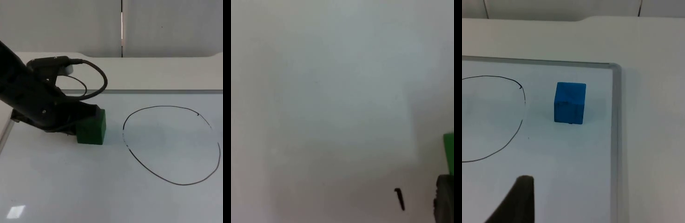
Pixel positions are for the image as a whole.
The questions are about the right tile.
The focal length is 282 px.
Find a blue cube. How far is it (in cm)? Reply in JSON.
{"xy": [569, 102], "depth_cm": 44.2}
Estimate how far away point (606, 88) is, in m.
0.53
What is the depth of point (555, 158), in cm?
43.6
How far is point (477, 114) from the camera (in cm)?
50.7
